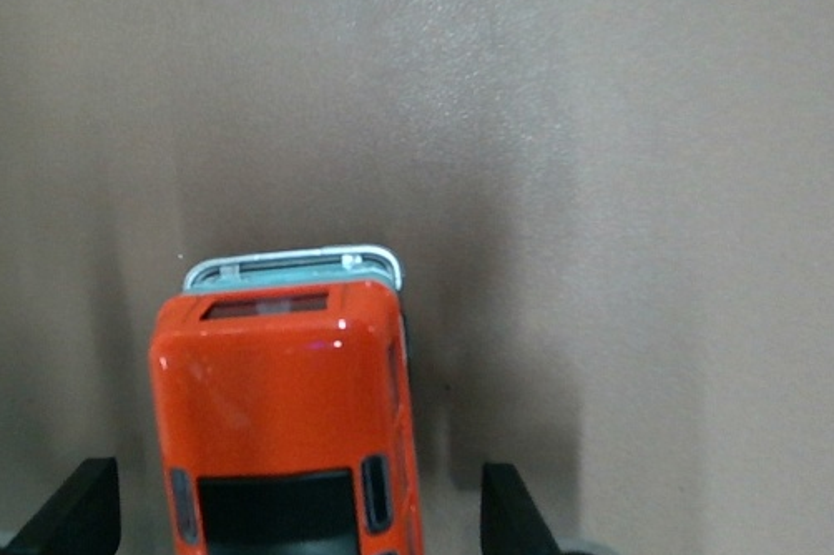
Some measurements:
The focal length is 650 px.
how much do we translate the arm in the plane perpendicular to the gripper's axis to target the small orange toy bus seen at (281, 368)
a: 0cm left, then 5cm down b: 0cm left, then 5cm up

b

